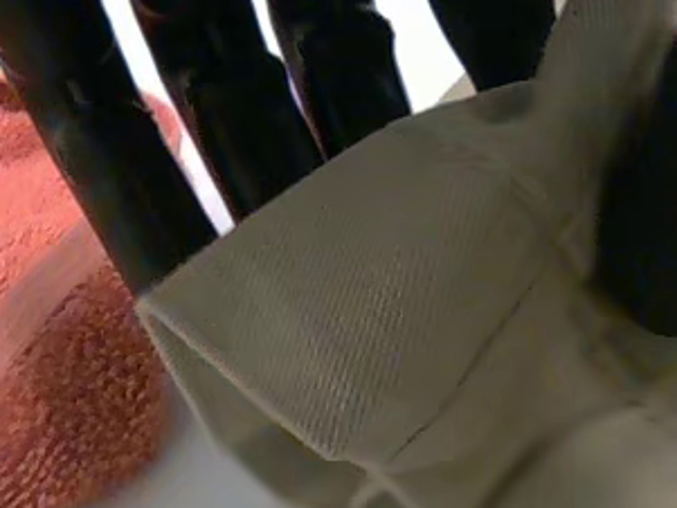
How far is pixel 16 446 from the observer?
137mm

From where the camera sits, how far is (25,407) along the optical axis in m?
0.140

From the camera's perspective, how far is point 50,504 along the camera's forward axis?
136mm

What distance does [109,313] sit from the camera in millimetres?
155
